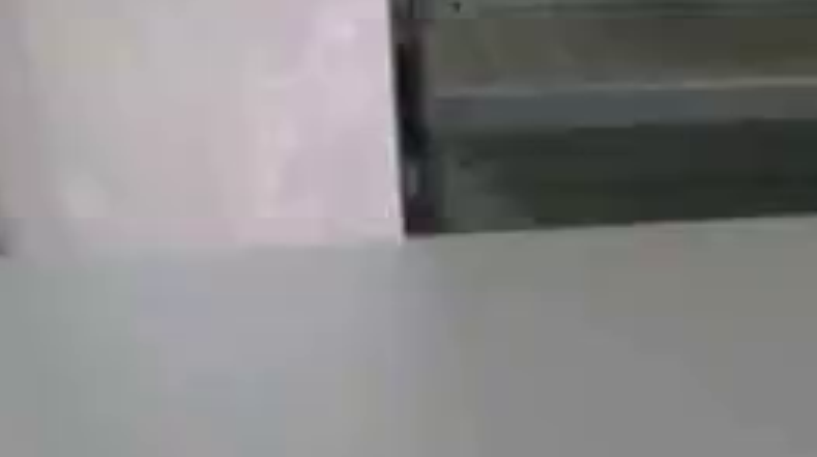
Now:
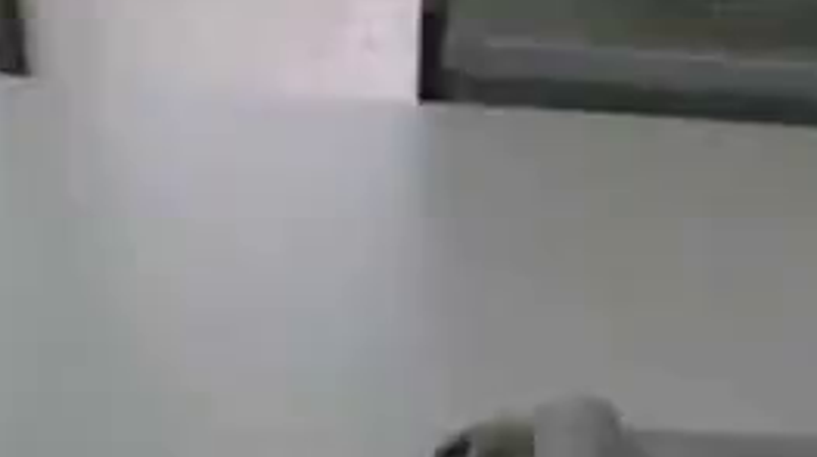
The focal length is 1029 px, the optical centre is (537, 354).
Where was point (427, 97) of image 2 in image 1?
[409, 169]
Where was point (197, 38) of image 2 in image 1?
[146, 102]
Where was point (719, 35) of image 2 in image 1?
[732, 51]
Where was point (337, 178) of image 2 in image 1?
[309, 419]
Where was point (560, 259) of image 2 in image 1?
out of view
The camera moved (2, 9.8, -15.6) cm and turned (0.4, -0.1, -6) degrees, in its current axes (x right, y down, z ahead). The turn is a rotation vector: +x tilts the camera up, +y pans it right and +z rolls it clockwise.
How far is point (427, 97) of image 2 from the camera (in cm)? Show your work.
In image 1: (409, 169)
Lens distortion: small
Corrected for the turn = (409, 169) rotated by (-0.4, 0.1, 6) degrees = (431, 164)
Shift in y = 164 - 97 = 67 px
Pixels from centre = 164 - 354 = -190 px
Depth = (focal length * move down - pixels from centre * move ahead) / shift = (1029 * 9.8 - (-190) * (-15.6)) / 67 = (10084.2 - 2964) / 67 = 7120.2 / 67 = 106.3 cm
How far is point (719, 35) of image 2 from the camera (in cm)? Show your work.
In image 1: (732, 51)
Lens distortion: small
Corrected for the turn = (732, 51) rotated by (-0.4, 0.1, 6) degrees = (764, 81)
Shift in y = 81 - 35 = 46 px
Pixels from centre = 81 - 354 = -273 px
Depth = (focal length * move down - pixels from centre * move ahead) / shift = (1029 * 9.8 - (-273) * (-15.6)) / 46 = (10084.2 - 4258.8) / 46 = 5825.4 / 46 = 126.6 cm
